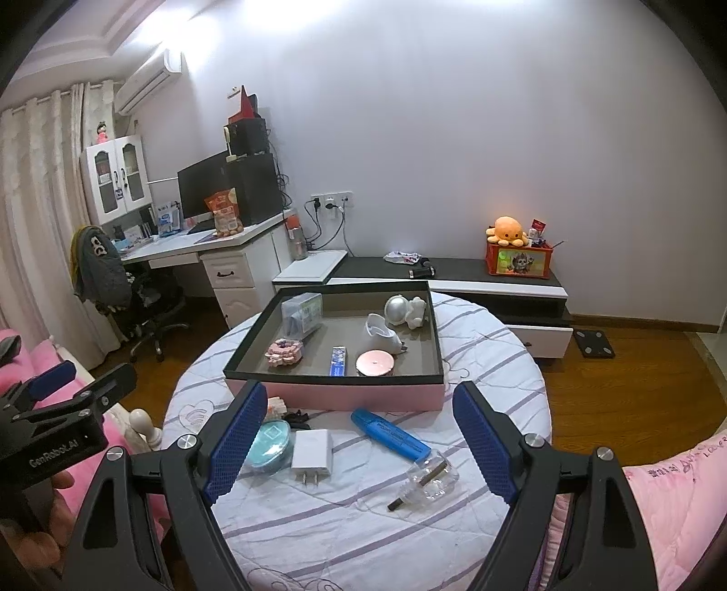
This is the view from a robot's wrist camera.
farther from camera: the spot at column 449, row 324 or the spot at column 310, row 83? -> spot at column 310, row 83
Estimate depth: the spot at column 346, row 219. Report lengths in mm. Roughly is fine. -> 1541
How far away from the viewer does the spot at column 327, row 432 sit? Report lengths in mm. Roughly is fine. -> 289
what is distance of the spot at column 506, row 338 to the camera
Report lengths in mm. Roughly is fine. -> 401
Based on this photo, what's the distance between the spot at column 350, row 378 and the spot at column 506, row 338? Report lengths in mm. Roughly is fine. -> 264
